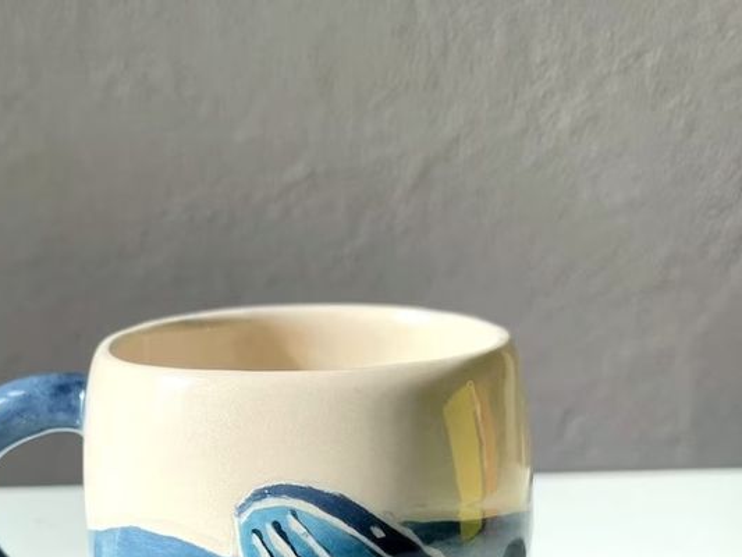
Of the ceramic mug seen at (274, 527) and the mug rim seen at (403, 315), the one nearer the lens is the ceramic mug.
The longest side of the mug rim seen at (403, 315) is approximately 0.087 meters.
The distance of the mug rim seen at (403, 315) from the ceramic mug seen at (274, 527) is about 0.100 meters.
